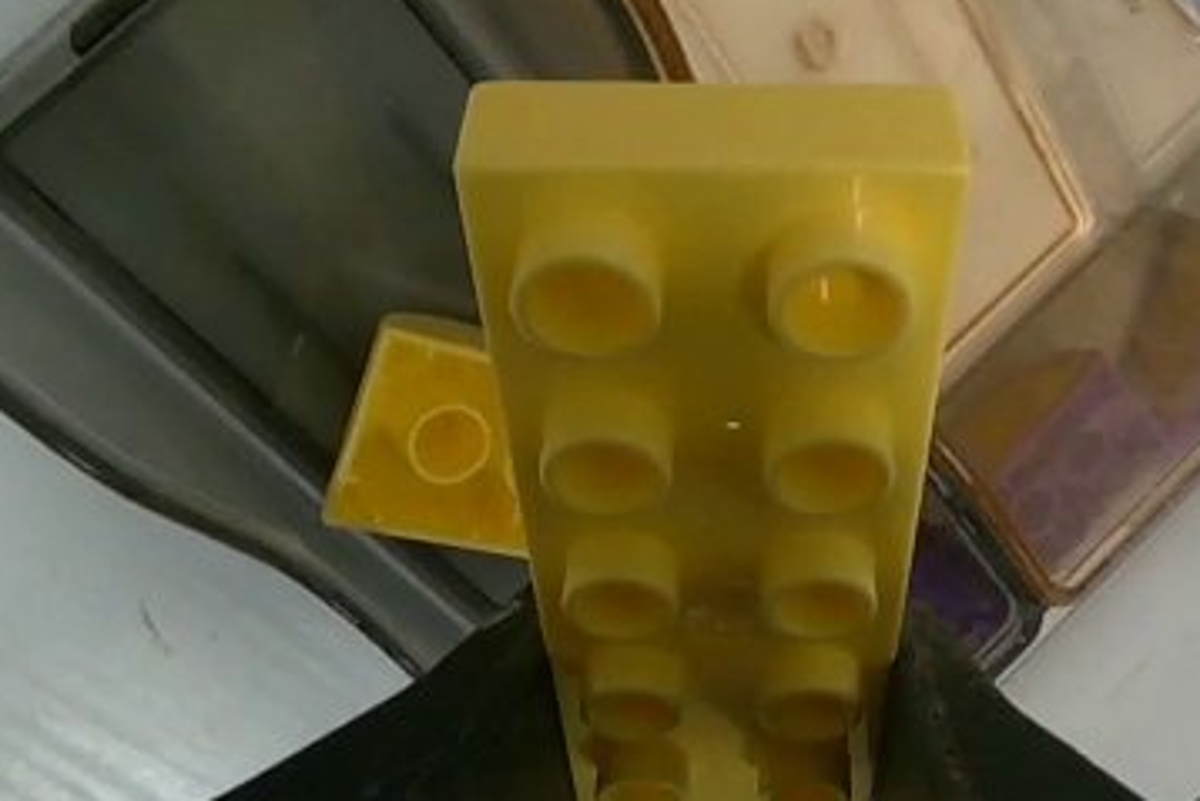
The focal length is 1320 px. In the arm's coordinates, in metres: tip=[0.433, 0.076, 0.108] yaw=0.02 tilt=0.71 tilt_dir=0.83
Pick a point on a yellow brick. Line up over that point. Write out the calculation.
Yellow brick: pixel (708, 259)
Where the gripper would land: (727, 618)
Error right in the picture: about -0.020 m
Error up in the picture: about 0.051 m
Picture right, in the arm's axes = (cos(yaw), sin(yaw)) = (cos(0.02), sin(0.02)) = (1.000, 0.020)
Picture up, in the arm's axes = (-sin(yaw), cos(yaw)) = (-0.020, 1.000)
Move = error right * picture right + error up * picture up = -0.020 * (1.000, 0.020) + 0.051 * (-0.020, 1.000) = (-0.021, 0.051) m
New position = tip + move = (0.433, 0.076) + (-0.021, 0.051) = (0.412, 0.127) m
Length of the move = sqrt((-0.021)^2 + 0.051^2) = 0.055 m
Lined up before the move (within 0.02 m)? 0.055 >= 0.02, so no
